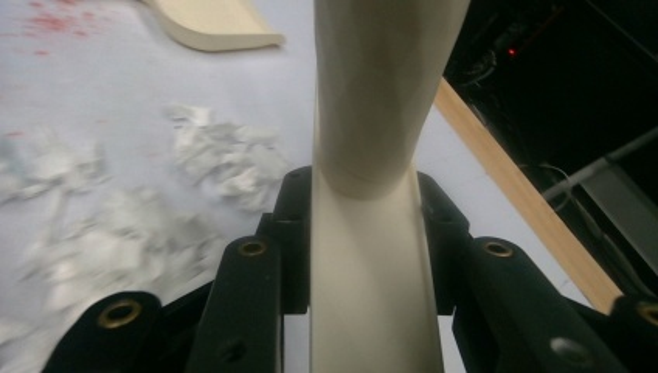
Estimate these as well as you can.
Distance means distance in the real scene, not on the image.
How far apart, point to point, are the spot at (x=410, y=297) and the spot at (x=579, y=34)?
1745 mm
What's the camera's distance to the spot at (x=157, y=165)?
206 mm
Relative to the camera, is the spot at (x=410, y=297) nearer than the spot at (x=506, y=118)? (yes/no)
yes
what's the real distance the spot at (x=506, y=118) to the spot at (x=581, y=58)
376 mm
please estimate depth for the spot at (x=581, y=58)
1345 mm
Quick one: the spot at (x=579, y=34) or the spot at (x=616, y=292), which is farther out from the camera?
the spot at (x=579, y=34)
Quick check: how far is the spot at (x=616, y=292) from the spot at (x=157, y=165)?
450 mm
From where this photo was taken, how far away is the spot at (x=326, y=316)?
72 mm
